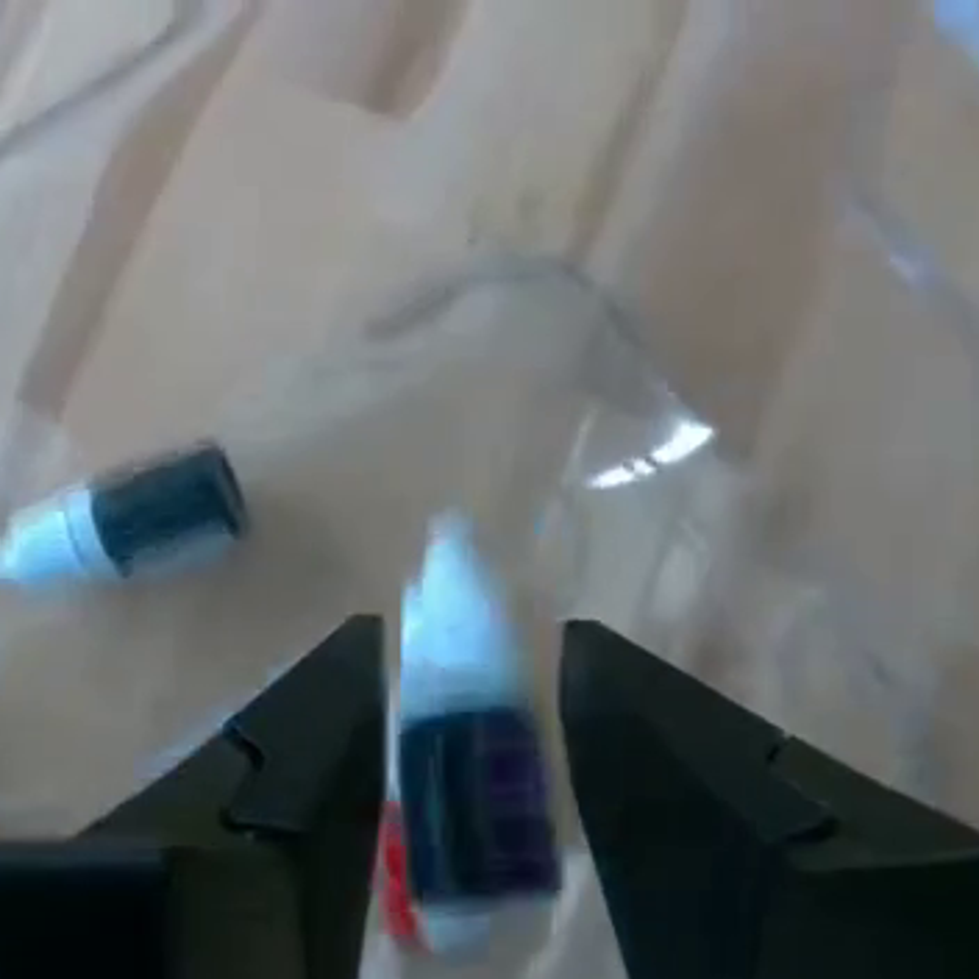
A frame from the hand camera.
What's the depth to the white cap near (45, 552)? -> ~0.163 m
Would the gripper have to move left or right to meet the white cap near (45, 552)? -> left
